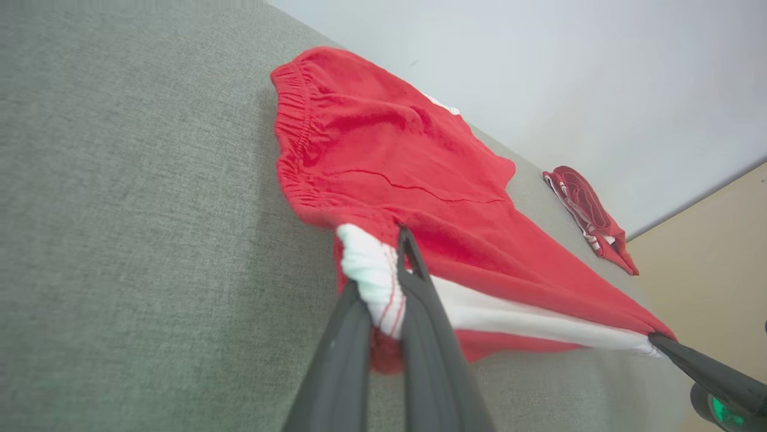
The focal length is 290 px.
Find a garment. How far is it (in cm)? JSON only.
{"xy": [603, 233], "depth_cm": 46.1}
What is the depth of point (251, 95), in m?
0.19
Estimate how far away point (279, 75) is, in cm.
19.1
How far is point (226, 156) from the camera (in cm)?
15.5
